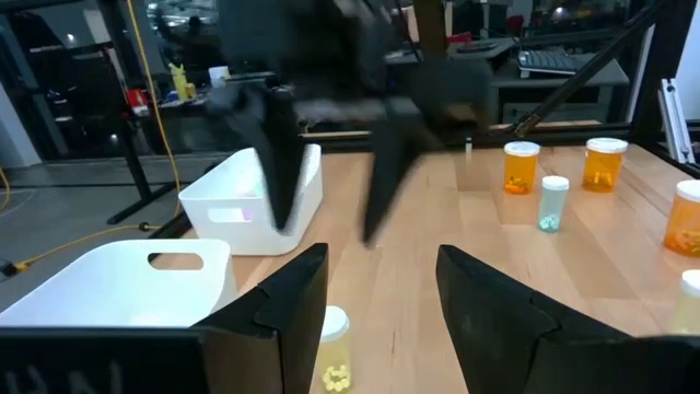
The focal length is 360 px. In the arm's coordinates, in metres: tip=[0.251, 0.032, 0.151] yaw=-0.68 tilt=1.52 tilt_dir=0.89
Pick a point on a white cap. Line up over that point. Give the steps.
White cap: at (336, 322)
Spot straight below the gripper: below the picture
Gap right in the picture ≈ -0.031 m
Gap up in the picture ≈ 0.099 m
Picture right, in the arm's axes = (cos(yaw), sin(yaw)) = (cos(-0.68), sin(-0.68)) = (0.778, -0.629)
Picture up, in the arm's axes = (-sin(yaw), cos(yaw)) = (0.629, 0.778)
Move = gap right · picture right + gap up · picture up = -0.031 · (0.778, -0.629) + 0.099 · (0.629, 0.778) = (0.038, 0.097) m
Goal = tip + move = (0.251, 0.032) + (0.038, 0.097) = (0.289, 0.129) m
Distance to move = √(0.038² + 0.097²) = 0.104 m
Lined up before the move (within 0.02 m)? 0.104 ≥ 0.02, so no
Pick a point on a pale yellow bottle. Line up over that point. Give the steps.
Pale yellow bottle: at (334, 348)
Spot straight below the gripper: below the picture
Gap right in the picture ≈ -0.034 m
Gap up in the picture ≈ 0.092 m
Picture right, in the arm's axes = (cos(yaw), sin(yaw)) = (cos(-0.68), sin(-0.68)) = (0.778, -0.629)
Picture up, in the arm's axes = (-sin(yaw), cos(yaw)) = (0.629, 0.778)
Move = gap right · picture right + gap up · picture up = -0.034 · (0.778, -0.629) + 0.092 · (0.629, 0.778) = (0.031, 0.093) m
Goal = tip + move = (0.251, 0.032) + (0.031, 0.093) = (0.282, 0.125) m
Distance to move = √(0.031² + 0.093²) = 0.098 m
Lined up before the move (within 0.02 m)? 0.098 ≥ 0.02, so no
